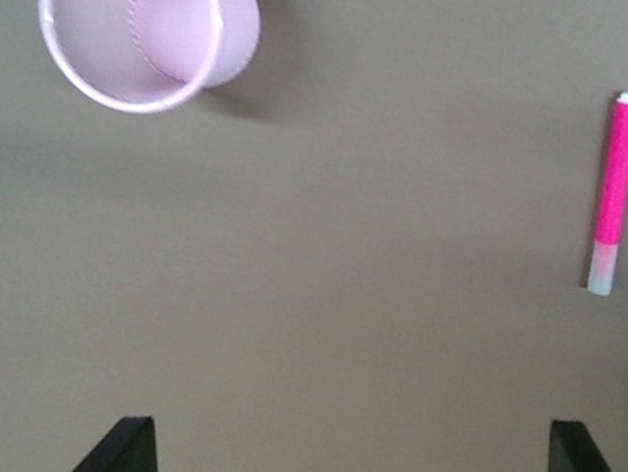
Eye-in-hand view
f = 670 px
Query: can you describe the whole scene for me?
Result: a plain grey-brown surface fills most of the view, with a pale pink mesh cup near the top left. a bright pink marker-like stick with a pale end lies at the right edge. two dark gripper tips poke in at the bottom corners.
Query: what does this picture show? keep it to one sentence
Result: it's a gripper's view of a plain grey-brown surface with a pale pink mesh cup and a bright pink marker-like stick on it.
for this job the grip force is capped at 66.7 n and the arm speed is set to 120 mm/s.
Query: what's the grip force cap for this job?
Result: the grip force is capped at 66.7 n.
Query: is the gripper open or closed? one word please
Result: open
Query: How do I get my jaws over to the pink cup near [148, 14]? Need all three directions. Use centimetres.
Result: 14.2 centimeters to the left; 16.0 centimeters up; 26.1 centimeters forward
